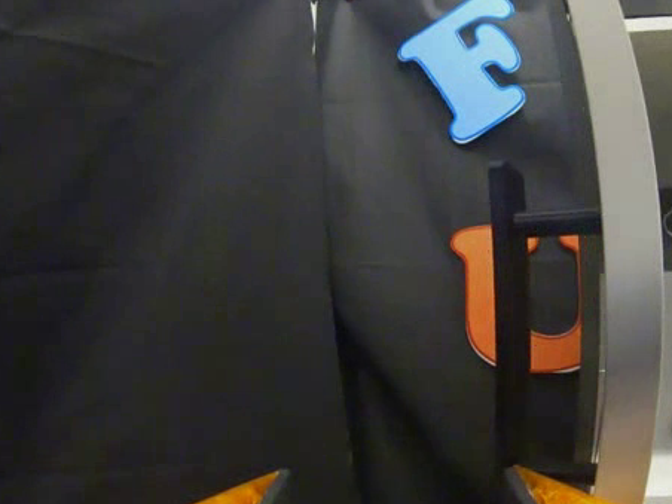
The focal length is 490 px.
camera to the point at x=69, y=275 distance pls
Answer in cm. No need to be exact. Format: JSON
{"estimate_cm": 45}
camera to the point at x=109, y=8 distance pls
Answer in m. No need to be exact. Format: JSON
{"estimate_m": 0.47}
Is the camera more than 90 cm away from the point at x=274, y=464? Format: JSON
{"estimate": false}
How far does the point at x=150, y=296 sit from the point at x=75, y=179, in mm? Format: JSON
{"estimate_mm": 177}
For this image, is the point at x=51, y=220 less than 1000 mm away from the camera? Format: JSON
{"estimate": true}
